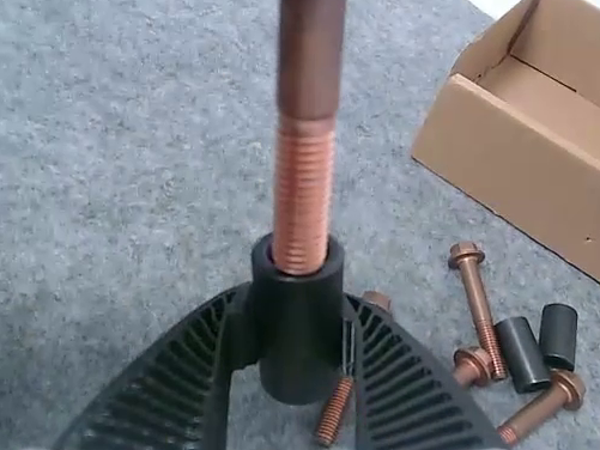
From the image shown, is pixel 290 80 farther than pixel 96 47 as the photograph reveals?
No

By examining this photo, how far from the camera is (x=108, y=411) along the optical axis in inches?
3.44

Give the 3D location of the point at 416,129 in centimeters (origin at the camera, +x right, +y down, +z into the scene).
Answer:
(8.1, -6.6, 36.9)

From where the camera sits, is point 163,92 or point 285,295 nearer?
point 285,295

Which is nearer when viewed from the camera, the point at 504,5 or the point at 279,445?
the point at 279,445

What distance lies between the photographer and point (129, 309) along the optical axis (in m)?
0.252

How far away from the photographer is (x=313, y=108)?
0.092 m

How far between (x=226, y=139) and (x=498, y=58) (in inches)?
9.39

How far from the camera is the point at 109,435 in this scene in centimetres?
8.3

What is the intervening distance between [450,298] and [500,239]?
6.1 centimetres

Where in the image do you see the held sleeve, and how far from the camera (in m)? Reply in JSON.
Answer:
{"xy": [297, 314], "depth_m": 0.114}

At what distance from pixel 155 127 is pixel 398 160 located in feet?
0.497

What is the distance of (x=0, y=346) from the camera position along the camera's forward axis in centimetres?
23.1

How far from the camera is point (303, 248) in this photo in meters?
0.109

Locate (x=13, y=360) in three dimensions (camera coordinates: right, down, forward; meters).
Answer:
(-0.116, 0.055, 0.229)

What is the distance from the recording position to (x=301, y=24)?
8.8 centimetres

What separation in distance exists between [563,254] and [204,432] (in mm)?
289

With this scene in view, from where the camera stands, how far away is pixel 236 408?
0.775 ft
